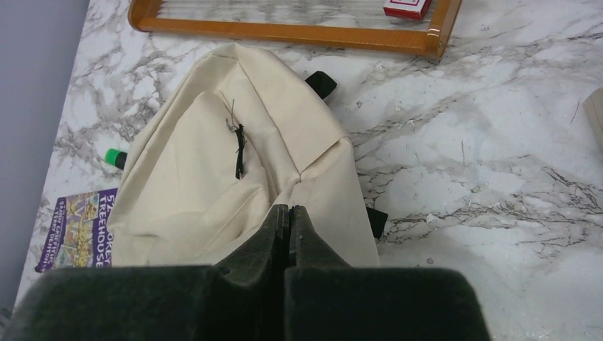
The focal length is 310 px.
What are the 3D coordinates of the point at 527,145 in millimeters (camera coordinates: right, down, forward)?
(181, -22, 247)

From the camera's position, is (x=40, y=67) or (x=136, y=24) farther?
(x=40, y=67)

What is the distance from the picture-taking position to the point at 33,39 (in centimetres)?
63.1

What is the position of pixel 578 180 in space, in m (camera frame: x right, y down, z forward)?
(0.206, 0.006, 0.228)

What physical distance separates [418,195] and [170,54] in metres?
0.44

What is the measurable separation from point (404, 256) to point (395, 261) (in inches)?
0.40

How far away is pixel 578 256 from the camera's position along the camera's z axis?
221 mm

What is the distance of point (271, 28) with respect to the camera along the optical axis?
0.37 meters

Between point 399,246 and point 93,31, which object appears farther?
point 93,31

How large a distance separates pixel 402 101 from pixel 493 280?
0.573 feet

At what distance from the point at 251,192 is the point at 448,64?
0.22 meters

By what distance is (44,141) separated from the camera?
2.158 feet

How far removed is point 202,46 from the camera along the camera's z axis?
457 millimetres

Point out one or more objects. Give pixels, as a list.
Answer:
- bag (206,177)

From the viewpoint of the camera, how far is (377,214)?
0.931 feet

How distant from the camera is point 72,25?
688 mm

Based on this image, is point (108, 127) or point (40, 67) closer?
point (108, 127)

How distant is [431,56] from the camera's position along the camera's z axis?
10.90 inches
